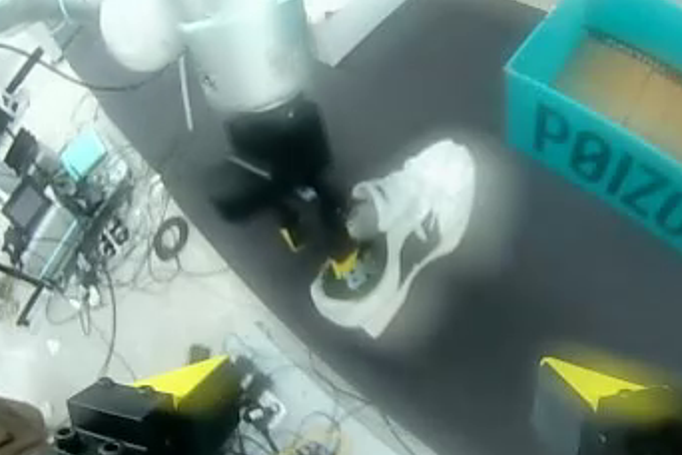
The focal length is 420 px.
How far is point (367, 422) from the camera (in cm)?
109.6
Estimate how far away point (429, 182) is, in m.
0.521
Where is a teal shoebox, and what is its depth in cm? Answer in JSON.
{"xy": [673, 82], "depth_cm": 56.3}
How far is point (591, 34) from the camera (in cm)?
63.3
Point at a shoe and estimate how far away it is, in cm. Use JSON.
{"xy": [411, 216], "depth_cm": 49.2}
